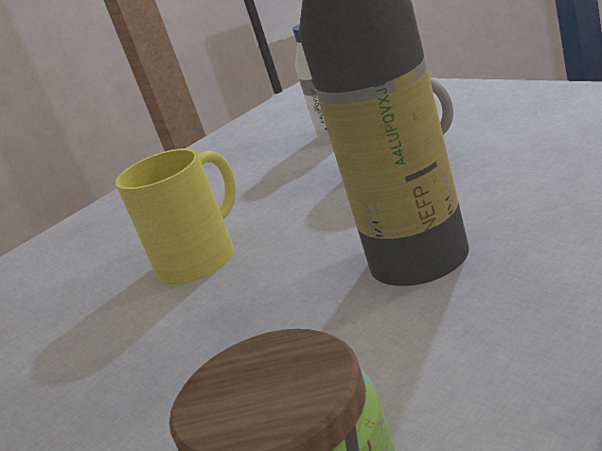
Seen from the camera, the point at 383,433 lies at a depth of 32.7 centimeters.
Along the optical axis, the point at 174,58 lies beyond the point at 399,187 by 167.8 centimeters.
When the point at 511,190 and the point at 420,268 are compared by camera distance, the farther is the point at 511,190.
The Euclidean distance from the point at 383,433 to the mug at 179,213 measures 36.9 centimeters.
